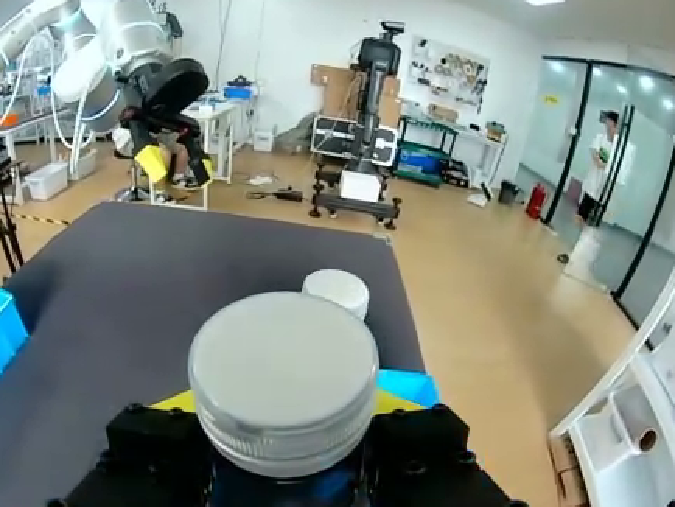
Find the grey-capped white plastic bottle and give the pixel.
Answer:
[285, 360]

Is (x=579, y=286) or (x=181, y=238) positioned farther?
(x=579, y=286)

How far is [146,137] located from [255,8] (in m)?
4.141

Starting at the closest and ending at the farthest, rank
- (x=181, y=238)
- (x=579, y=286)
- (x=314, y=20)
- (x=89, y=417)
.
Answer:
(x=89, y=417), (x=181, y=238), (x=579, y=286), (x=314, y=20)

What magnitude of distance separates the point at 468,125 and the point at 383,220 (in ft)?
8.170

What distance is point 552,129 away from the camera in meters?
3.459

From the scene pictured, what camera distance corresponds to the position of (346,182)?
8.013ft

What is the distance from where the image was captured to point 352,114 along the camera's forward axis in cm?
345.5

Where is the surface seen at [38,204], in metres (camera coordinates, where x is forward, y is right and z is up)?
(1.898, -2.501, 0.455)

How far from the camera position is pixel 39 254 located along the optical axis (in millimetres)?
423

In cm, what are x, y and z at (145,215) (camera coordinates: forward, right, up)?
(60.8, -40.2, 8.5)

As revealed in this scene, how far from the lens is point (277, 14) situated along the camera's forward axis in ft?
10.565

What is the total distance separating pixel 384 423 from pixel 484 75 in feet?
15.518

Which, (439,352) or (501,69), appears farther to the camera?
(501,69)

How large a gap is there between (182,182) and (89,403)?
103.07 inches

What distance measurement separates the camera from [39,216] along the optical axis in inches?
69.32

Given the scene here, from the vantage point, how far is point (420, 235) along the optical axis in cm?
255.3

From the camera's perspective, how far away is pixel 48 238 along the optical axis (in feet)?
5.175
